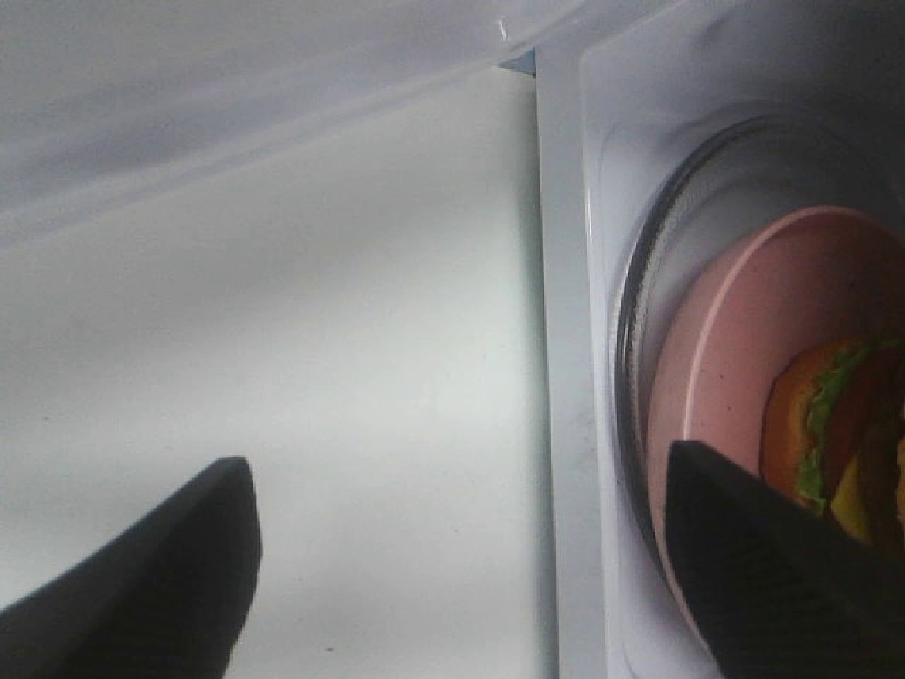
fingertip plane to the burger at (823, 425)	150 millimetres.
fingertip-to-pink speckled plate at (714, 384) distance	204 millimetres.
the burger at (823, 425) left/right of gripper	Right.
